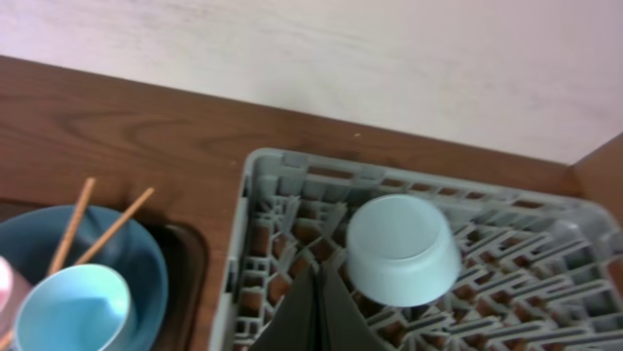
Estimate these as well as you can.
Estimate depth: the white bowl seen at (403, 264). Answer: About 32.0 centimetres
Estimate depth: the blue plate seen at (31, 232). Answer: About 32.1 centimetres
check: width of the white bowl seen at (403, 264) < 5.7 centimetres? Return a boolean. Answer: False
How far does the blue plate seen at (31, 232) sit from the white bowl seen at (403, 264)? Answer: About 38.2 centimetres
